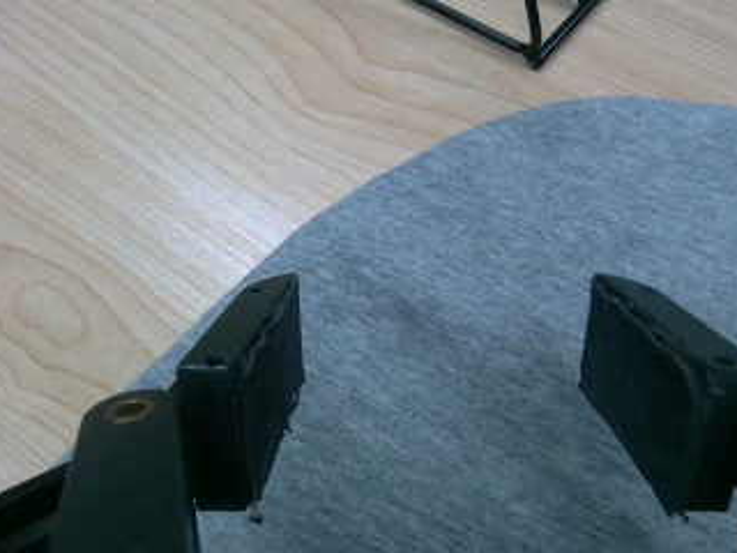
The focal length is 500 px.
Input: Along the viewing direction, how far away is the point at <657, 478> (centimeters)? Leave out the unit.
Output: 7.2
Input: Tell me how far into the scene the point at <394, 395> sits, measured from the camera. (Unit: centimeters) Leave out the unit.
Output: 11.7
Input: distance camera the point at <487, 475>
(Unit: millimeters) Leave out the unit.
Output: 108
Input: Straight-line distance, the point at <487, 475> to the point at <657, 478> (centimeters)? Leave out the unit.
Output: 4.2
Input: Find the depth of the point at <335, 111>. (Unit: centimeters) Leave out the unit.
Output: 15.7
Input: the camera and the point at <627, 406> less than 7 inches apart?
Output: Yes.
